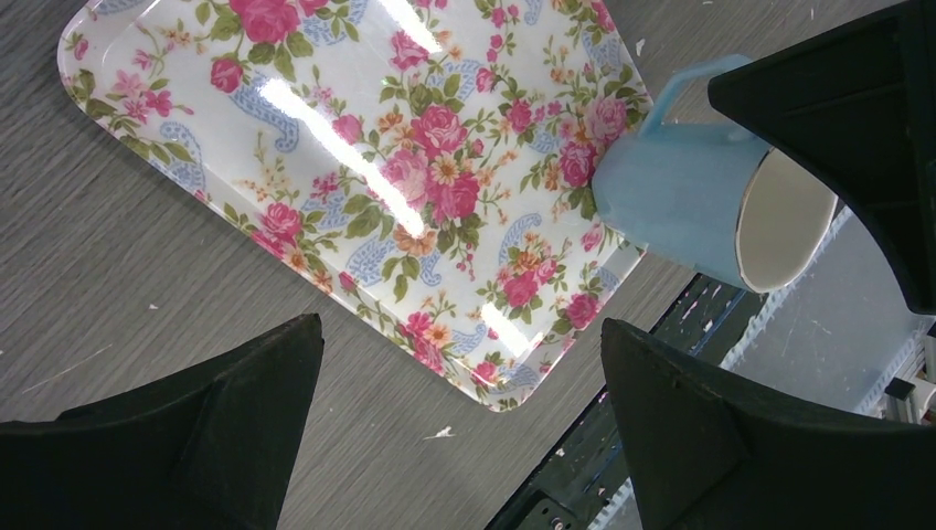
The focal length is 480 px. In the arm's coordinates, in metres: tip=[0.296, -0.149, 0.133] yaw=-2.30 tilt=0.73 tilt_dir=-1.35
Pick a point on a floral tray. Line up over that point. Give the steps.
Floral tray: at (387, 129)
Going straight down, the gripper lands at: (359, 244)
Error right in the picture ≈ 0.017 m
Error up in the picture ≈ 0.057 m
Picture right, in the arm's axes = (cos(yaw), sin(yaw)) = (cos(-2.30), sin(-2.30)) = (-0.666, -0.746)
Picture up, in the arm's axes = (-sin(yaw), cos(yaw)) = (0.746, -0.666)
Move = error right × picture right + error up × picture up = 0.017 × (-0.666, -0.746) + 0.057 × (0.746, -0.666) = (0.031, -0.051) m
Goal = tip + move = (0.296, -0.149) + (0.031, -0.051) = (0.327, -0.200) m
Length of the move = √(0.031² + (-0.051)²) = 0.060 m
Already lined up (within 0.02 m)? 0.060 ≥ 0.02, so no
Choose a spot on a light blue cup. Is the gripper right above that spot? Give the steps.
Light blue cup: at (703, 193)
Going straight down, the gripper lands at: (359, 244)
Error right in the picture ≈ 0.151 m
Error up in the picture ≈ 0.028 m
Picture right, in the arm's axes = (cos(yaw), sin(yaw)) = (cos(-2.30), sin(-2.30)) = (-0.666, -0.746)
Picture up, in the arm's axes = (-sin(yaw), cos(yaw)) = (0.746, -0.666)
Move = error right × picture right + error up × picture up = 0.151 × (-0.666, -0.746) + 0.028 × (0.746, -0.666) = (-0.080, -0.131) m
Goal = tip + move = (0.296, -0.149) + (-0.080, -0.131) = (0.216, -0.280) m
Length of the move = √((-0.080)² + (-0.131)²) = 0.153 m
Lined up (within 0.02 m)? 0.153 ≥ 0.02, so no
